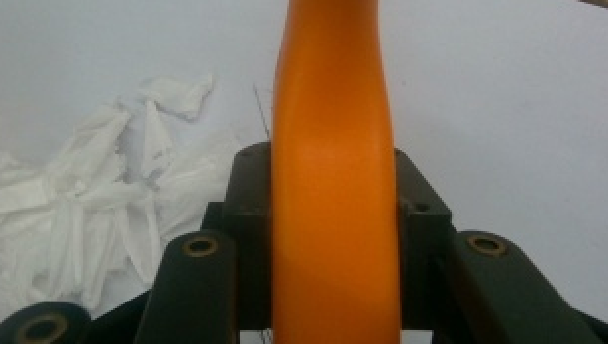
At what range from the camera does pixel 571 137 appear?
0.208 metres

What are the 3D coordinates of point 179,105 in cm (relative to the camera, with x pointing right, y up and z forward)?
(-6.7, 3.6, 22.6)

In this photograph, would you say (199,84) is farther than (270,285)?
Yes

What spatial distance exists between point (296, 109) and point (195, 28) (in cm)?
20.4

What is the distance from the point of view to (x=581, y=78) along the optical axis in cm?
22.3

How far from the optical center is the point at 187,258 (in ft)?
0.226

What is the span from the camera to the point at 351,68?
3.39 inches

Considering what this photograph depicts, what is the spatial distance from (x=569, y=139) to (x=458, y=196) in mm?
61

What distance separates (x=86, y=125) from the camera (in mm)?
209

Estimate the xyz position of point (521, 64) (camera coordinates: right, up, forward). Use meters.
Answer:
(0.114, 0.057, 0.230)

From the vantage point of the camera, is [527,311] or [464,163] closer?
[527,311]

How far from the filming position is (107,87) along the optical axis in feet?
0.802

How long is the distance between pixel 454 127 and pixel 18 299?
0.701 feet

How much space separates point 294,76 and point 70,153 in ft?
0.515

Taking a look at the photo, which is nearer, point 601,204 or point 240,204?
point 240,204

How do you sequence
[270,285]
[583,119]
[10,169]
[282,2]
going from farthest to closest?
[282,2] > [583,119] > [10,169] > [270,285]

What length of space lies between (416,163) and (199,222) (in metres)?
0.106

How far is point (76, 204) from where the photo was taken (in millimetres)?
183

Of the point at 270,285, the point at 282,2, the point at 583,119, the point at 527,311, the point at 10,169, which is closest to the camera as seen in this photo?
the point at 527,311

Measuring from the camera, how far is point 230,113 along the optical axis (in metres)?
0.229

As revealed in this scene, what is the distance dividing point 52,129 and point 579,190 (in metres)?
0.267

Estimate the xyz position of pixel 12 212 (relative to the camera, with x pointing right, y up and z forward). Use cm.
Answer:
(-12.8, -1.8, 18.2)

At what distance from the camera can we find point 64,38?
0.266 m
